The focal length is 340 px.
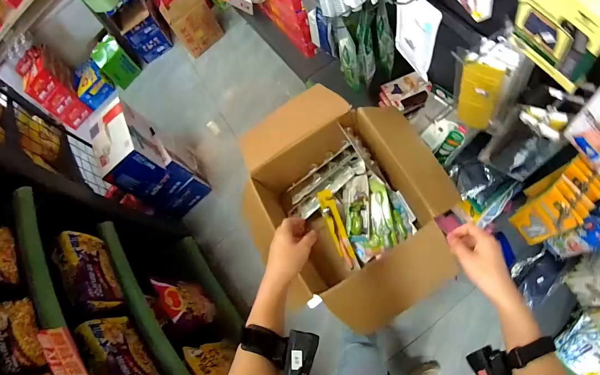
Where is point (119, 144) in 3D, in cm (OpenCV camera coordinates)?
(-62.1, -12.4, 103.7)

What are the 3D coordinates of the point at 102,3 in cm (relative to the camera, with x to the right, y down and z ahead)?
(-111.7, -89.5, 139.3)

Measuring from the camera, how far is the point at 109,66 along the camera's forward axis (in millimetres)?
1685

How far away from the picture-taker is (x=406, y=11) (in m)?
0.60

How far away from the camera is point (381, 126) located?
832 millimetres

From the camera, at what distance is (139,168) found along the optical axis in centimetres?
109.6

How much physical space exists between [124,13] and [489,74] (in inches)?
73.38

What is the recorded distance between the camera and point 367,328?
2.411 feet

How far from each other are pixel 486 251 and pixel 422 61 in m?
0.46

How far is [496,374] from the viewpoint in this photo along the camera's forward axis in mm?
306

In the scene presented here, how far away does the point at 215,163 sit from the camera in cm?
167.7

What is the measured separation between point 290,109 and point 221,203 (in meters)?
0.69

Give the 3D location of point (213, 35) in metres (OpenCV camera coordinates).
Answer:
(-0.525, -0.835, 1.769)

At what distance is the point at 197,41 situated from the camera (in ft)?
5.50

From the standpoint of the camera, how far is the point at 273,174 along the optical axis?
2.898 ft
